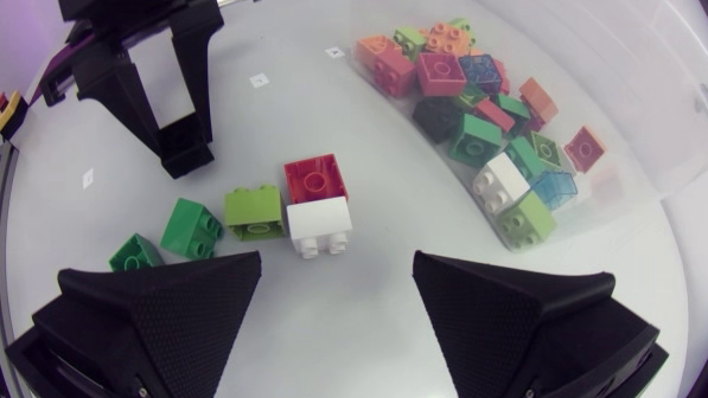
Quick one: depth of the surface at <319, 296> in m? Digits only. 0.150
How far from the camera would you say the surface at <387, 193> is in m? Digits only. 0.184
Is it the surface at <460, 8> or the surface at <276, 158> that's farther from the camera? surface at <276, 158>
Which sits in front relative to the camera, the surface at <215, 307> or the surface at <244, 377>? surface at <215, 307>
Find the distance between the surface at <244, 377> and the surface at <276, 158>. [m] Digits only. 0.150
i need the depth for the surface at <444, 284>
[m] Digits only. 0.083
